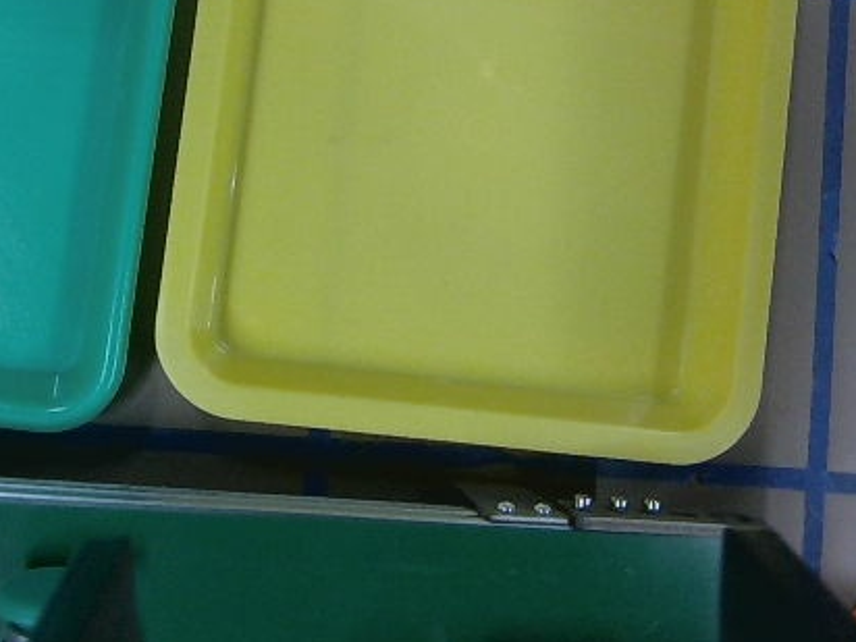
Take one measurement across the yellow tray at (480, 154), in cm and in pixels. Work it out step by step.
True size: about 26.1 cm
Edge pixels: (197, 40), (786, 98)
Size in pixels = sqrt((786 - 197)^2 + (98 - 40)^2) = 592 px
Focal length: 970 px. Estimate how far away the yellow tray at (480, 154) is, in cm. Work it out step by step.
Distance from the camera = focal length * true size / size in pixels = 970 * 26.1 / 592 = 42.8 cm
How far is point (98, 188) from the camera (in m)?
0.419
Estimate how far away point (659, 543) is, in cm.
37.4
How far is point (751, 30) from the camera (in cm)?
44.2
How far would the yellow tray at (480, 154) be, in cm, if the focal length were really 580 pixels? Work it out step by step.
Distance from the camera = focal length * true size / size in pixels = 580 * 26.1 / 592 = 25.6 cm
